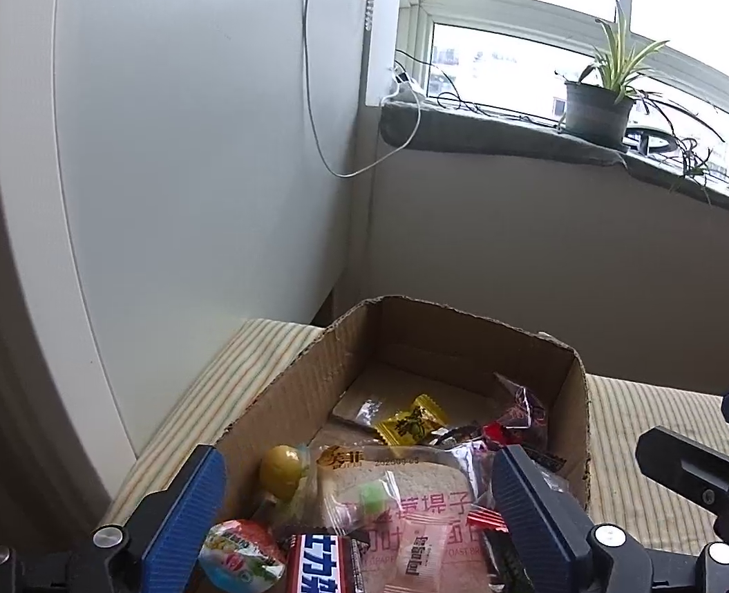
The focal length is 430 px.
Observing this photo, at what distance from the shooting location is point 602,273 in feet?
2.357

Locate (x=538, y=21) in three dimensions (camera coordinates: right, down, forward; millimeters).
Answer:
(589, -955, 1144)

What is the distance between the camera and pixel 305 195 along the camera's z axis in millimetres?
530

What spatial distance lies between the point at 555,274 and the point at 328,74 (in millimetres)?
530

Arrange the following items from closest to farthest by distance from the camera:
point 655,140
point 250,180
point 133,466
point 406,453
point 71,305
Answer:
point 71,305 < point 406,453 < point 133,466 < point 250,180 < point 655,140

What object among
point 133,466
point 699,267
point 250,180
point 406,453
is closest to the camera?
point 406,453

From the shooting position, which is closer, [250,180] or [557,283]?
[250,180]

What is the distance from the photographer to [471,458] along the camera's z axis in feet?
0.685

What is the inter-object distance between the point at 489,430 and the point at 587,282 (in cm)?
61.8

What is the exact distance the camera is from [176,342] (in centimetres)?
29.0

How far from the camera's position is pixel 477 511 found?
0.162 meters

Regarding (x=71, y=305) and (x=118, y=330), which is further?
(x=118, y=330)

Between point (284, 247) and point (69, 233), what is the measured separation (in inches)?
12.87

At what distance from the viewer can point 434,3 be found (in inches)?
46.59

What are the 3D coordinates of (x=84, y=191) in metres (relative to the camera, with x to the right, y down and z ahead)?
(-0.139, -0.056, 0.176)

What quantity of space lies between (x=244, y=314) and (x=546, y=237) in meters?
0.561

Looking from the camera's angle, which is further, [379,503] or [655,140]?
[655,140]

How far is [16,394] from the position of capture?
0.181m

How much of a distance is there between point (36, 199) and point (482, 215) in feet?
2.300

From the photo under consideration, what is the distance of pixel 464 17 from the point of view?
47.08 inches

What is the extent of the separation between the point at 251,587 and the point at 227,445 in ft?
0.230

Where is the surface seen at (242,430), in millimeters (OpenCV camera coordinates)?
(-62, 67, 201)

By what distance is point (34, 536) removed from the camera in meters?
0.249
